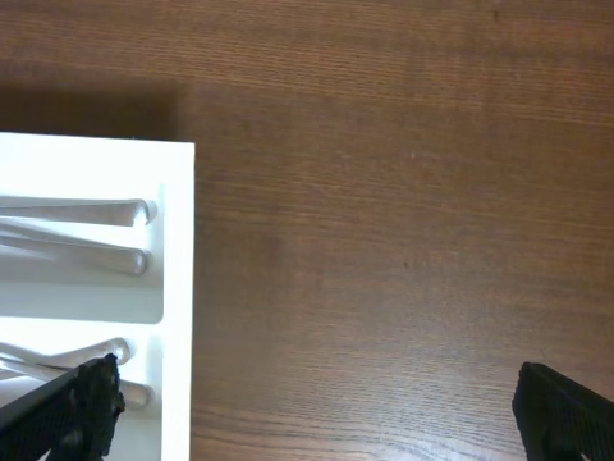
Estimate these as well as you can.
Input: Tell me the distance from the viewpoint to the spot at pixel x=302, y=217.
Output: 12.1 in
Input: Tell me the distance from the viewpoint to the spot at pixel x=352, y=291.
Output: 12.2 in
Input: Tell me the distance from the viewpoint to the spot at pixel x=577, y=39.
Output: 11.4 in
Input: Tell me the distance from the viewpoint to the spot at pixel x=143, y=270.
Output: 12.0 in
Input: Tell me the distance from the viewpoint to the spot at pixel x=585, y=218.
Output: 11.9 in
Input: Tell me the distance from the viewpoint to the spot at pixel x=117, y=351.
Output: 12.3 in
